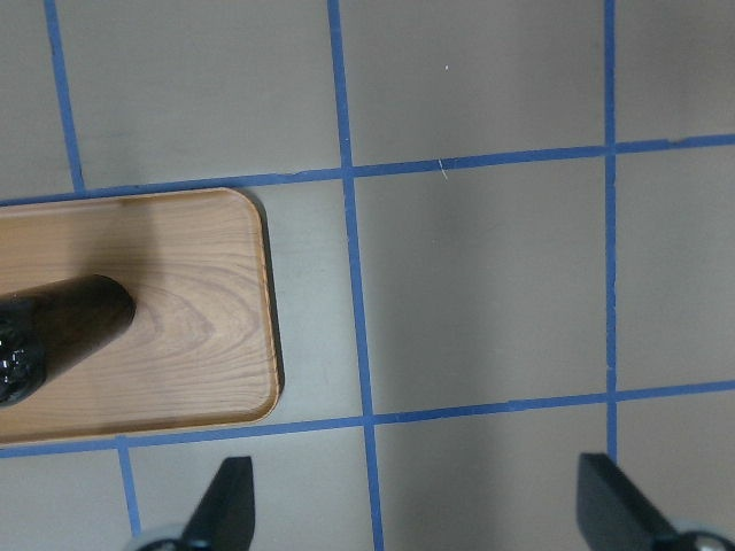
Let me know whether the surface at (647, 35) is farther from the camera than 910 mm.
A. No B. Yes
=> A.
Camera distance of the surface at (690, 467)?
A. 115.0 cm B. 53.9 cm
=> B.
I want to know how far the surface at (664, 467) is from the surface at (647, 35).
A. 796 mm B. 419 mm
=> B.
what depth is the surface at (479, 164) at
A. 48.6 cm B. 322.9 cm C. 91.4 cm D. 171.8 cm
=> A.
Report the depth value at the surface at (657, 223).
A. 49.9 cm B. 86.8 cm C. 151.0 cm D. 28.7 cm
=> A.
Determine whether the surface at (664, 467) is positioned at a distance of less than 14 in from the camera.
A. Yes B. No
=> B.
